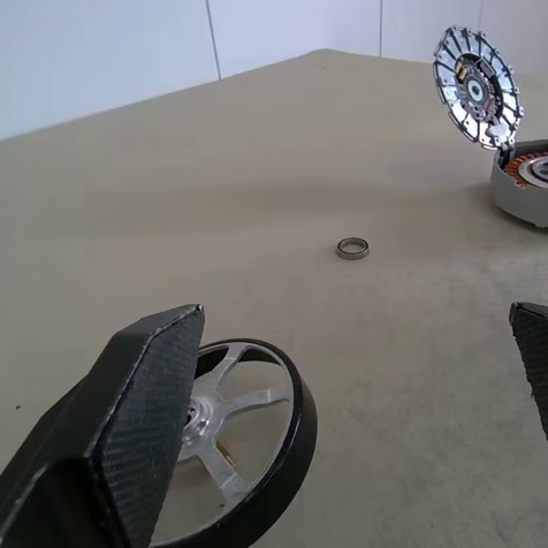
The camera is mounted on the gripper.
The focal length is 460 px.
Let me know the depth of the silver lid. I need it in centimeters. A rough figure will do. 30
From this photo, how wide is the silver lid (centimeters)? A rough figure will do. 5
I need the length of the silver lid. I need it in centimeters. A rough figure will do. 8
